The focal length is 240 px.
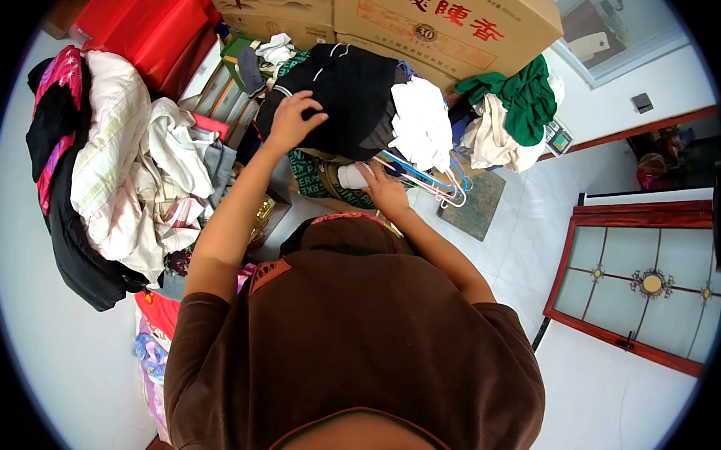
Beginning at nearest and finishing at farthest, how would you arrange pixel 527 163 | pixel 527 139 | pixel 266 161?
pixel 266 161 < pixel 527 139 < pixel 527 163

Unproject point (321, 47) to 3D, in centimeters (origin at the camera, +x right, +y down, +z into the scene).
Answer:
(-9.5, -42.6, 46.4)

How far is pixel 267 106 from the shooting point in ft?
1.497

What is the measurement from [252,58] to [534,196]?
78.76 inches

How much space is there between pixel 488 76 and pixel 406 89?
21.1cm

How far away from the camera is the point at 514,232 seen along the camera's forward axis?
1.510 metres

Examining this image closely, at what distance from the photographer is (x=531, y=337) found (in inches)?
68.08

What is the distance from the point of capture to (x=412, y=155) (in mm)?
575

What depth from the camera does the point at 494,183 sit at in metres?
1.394

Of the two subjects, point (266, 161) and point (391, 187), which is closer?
point (266, 161)

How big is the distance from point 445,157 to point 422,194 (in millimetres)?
910

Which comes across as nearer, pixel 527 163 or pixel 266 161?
pixel 266 161

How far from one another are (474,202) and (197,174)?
4.689 feet

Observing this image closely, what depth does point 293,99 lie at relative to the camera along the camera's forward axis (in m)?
0.417

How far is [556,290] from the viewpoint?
1.551 m

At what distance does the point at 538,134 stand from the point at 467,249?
1.069 m

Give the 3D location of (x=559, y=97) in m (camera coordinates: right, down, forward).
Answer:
(0.612, -0.383, 0.476)

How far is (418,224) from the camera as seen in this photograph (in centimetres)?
51.8

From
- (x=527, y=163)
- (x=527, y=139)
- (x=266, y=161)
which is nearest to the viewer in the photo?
(x=266, y=161)

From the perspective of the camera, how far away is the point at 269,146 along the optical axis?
1.234 ft

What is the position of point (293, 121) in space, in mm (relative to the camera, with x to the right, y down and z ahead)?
(-122, -186, 398)

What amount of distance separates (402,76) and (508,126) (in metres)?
0.291

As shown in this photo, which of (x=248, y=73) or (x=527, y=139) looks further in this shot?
(x=248, y=73)
